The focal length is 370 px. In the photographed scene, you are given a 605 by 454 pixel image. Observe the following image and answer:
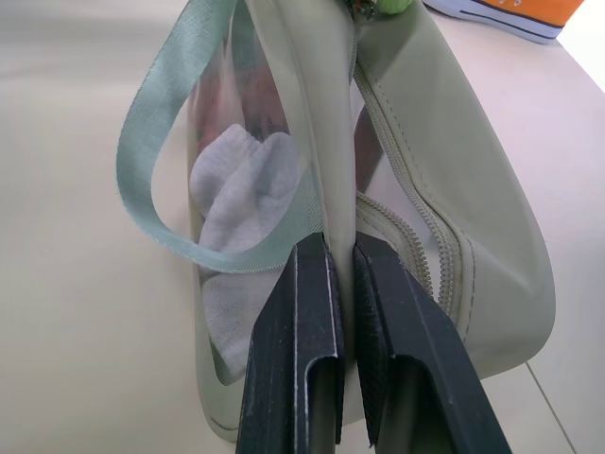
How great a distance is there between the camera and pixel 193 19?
147mm

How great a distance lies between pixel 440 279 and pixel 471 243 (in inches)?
0.50

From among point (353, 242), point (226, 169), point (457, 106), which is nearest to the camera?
point (353, 242)

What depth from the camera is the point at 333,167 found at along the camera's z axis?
9.0cm

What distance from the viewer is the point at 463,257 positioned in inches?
3.71

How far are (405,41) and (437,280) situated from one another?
0.083m

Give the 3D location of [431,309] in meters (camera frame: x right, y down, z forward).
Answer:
(0.023, 0.014, 0.065)

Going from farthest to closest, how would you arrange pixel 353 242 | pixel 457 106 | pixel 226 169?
pixel 226 169, pixel 457 106, pixel 353 242

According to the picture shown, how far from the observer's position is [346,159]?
9.0 cm

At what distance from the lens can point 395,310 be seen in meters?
0.064

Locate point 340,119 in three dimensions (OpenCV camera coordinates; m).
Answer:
(0.011, -0.027, 0.093)

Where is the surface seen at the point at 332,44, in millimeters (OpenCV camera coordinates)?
(9, -49, 100)

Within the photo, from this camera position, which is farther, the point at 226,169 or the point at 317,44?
the point at 226,169

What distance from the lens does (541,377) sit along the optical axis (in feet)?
0.812

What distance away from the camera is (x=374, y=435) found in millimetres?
69

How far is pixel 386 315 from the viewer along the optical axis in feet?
0.207

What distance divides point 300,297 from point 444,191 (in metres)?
0.066

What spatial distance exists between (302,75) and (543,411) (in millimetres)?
261

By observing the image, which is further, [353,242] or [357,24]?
[357,24]

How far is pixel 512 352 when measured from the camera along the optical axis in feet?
0.314

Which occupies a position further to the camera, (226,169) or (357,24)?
(226,169)
